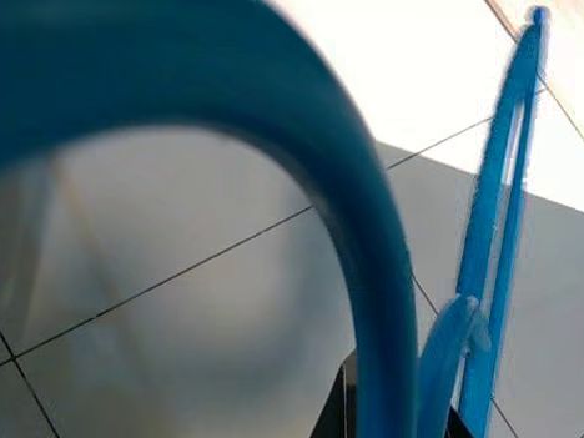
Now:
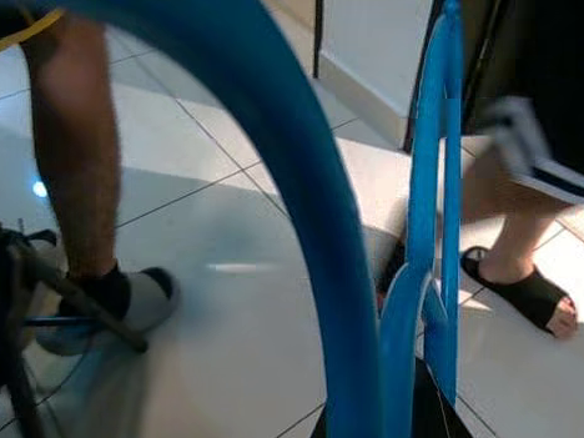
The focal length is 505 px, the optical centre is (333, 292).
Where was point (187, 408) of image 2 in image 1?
[97, 221]
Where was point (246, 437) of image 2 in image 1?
[162, 261]
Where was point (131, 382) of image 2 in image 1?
[31, 181]
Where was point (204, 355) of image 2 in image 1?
[120, 163]
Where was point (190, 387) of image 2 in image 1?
[102, 198]
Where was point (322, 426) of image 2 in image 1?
on the gripper
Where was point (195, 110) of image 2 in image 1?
out of view
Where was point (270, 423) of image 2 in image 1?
[190, 250]
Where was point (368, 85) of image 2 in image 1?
out of view
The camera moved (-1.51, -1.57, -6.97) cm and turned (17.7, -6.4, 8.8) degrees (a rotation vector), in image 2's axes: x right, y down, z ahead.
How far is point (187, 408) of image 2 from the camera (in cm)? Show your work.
Same point in image 1: (97, 221)
Lens distortion: small
Corrected for the turn = (97, 221) rotated by (-17.7, 6.4, -8.8) degrees = (164, 409)
Disparity in x = 164 - 187 = -23 px
Pixels from centre = 164 - 333 = -169 px
Depth = (focal length · move right - pixels from centre · move ahead) / disparity = (505 · (-1.51) - (-169) · (-6.97)) / (-23) = (-762.55 - 1177.93) / (-23) = -1940.48 / (-23) = 84.4 cm
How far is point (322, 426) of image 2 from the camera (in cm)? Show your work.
Same point in image 1: it moves with the camera, so can't triangulate
Depth by eye ≈ 8.0 cm
